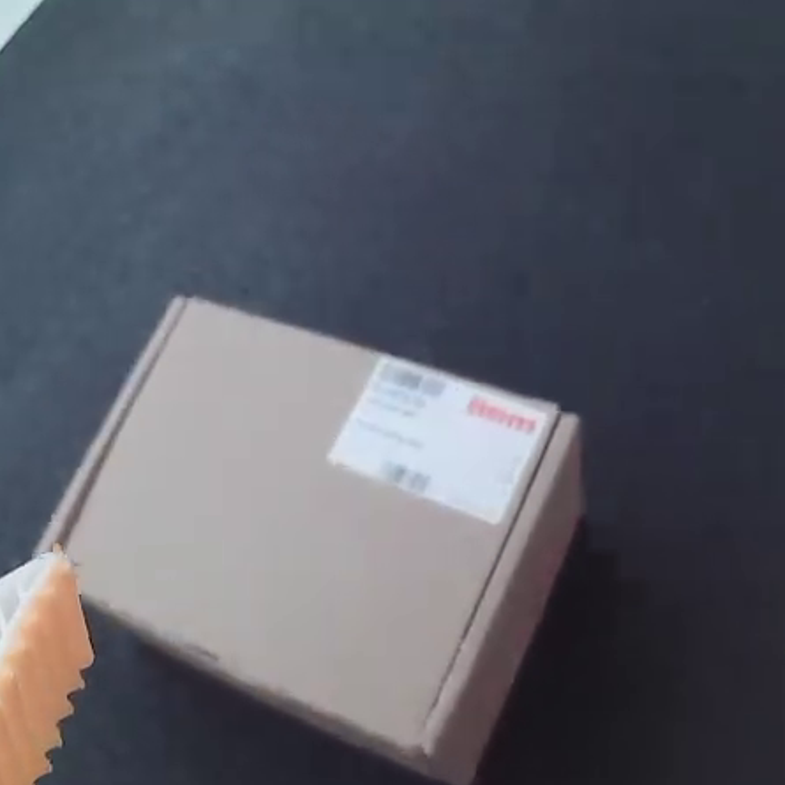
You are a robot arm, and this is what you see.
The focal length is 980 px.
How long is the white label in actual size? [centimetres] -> 6.6 centimeters
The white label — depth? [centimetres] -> 34.2 centimeters
